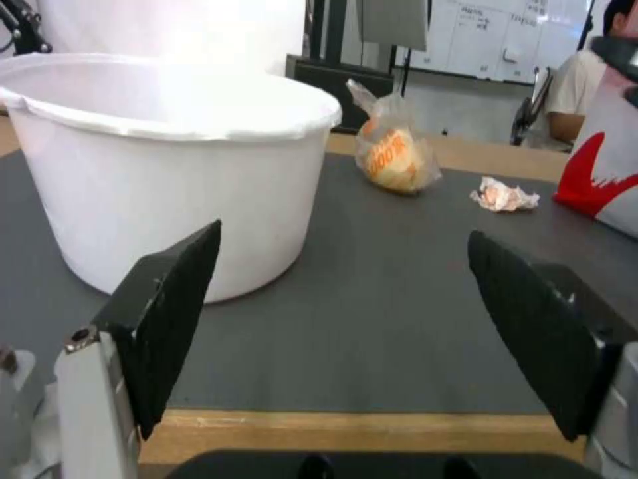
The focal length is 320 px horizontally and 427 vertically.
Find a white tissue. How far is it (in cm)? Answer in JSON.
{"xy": [495, 195], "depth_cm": 41.6}
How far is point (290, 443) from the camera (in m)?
0.16
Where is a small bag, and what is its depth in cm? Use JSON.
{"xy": [395, 161], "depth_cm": 38.7}
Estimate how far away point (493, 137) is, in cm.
312.4
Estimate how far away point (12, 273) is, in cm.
20.3
